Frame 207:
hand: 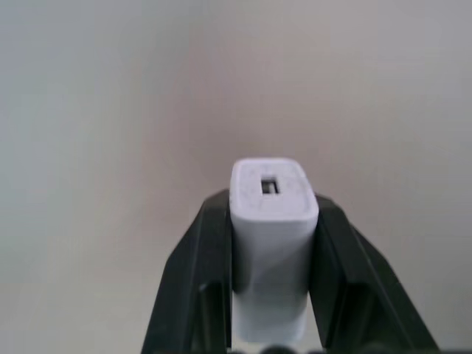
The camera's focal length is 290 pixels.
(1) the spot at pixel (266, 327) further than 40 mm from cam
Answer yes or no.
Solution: Yes.
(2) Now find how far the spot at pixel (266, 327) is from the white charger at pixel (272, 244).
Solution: Approx. 31 mm.
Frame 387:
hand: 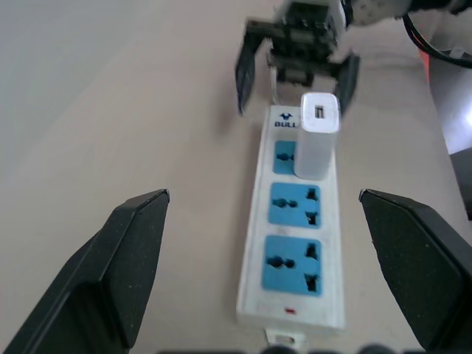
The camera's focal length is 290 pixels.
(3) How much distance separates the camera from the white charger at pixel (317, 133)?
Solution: Approx. 176 mm.
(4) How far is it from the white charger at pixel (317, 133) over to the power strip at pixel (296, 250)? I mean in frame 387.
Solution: Approx. 72 mm.
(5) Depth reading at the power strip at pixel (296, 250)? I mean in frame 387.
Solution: Approx. 177 mm.
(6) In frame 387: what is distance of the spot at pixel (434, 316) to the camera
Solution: Approx. 66 mm.
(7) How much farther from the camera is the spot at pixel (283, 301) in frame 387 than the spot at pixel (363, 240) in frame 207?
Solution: 95 mm.
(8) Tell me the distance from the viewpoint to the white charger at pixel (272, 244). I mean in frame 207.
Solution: Approx. 71 mm.
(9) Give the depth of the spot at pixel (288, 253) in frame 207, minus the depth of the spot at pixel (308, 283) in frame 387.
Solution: -97 mm.
